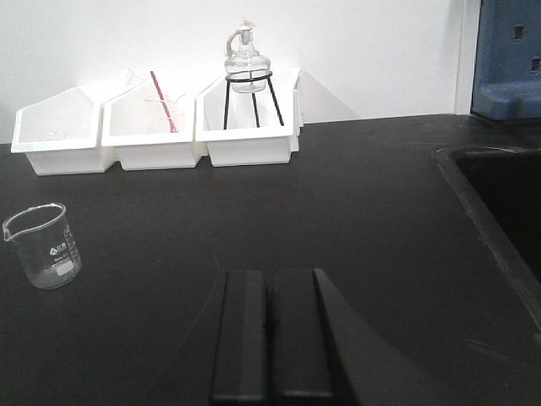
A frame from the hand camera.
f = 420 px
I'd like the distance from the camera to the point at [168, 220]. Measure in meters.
Approximately 0.54 m.

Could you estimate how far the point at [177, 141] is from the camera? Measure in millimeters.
651 mm or so.

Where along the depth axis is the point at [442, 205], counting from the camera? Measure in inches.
Estimated at 20 in.

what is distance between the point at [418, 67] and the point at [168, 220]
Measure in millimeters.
I'd say 539 mm.

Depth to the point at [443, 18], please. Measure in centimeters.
The depth is 74 cm.

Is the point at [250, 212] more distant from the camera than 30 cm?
Yes

